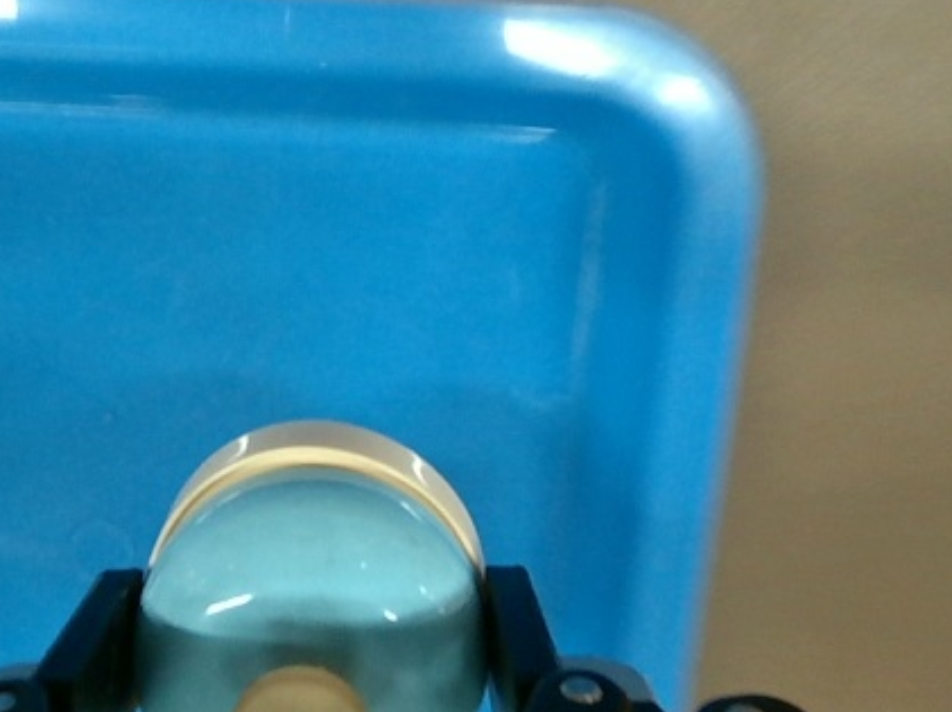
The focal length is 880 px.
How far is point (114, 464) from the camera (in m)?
0.214
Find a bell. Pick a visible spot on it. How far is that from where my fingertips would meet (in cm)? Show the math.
Where the fingertips would meet: at (311, 604), depth ≈ 16.4 cm
Bell: at (310, 588), depth ≈ 13.1 cm
Forward = object depth - fingertip depth = 13.1 - 16.4 = -3.3 cm
Right of the fingertips ≈ 0.2 cm
Down from the fingertips ≈ -1.5 cm
Distance = √(forward² + right² + down²) = √((-3.3)² + 0.2² + (-1.5)²) = 3.6 cm
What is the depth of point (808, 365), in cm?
20.8
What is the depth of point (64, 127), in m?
0.196
